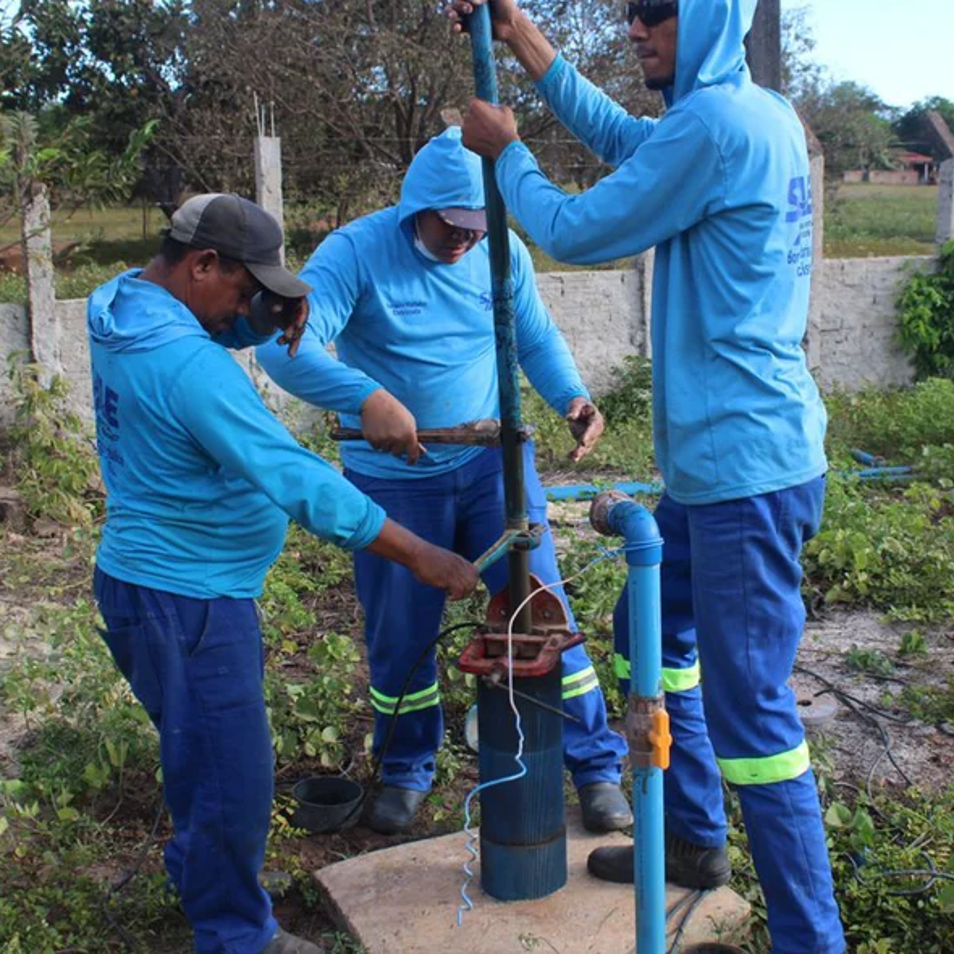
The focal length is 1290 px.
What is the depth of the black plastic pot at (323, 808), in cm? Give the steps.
Edges: (292, 794), (364, 794)
True size: about 21.9 cm
Apparent size = 364 - 292 = 72 px
Distance from the camera = focal length * true size / apparent size = 1290 * 21.9 / 72 = 392.4 cm
